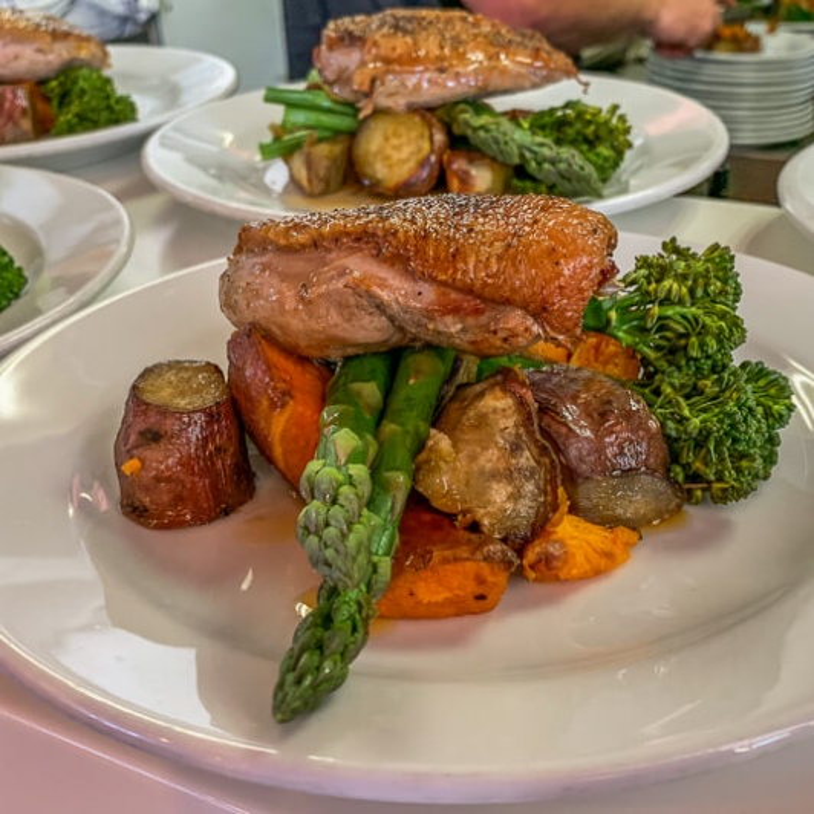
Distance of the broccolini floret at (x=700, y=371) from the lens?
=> Around 524 millimetres
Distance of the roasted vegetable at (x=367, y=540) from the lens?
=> Around 441 millimetres
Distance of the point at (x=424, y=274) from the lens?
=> Around 495 millimetres
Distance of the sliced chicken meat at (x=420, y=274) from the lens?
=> Around 495 millimetres
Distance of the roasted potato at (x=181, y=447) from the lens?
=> Around 506 millimetres
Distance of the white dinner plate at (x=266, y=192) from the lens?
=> Around 792 millimetres
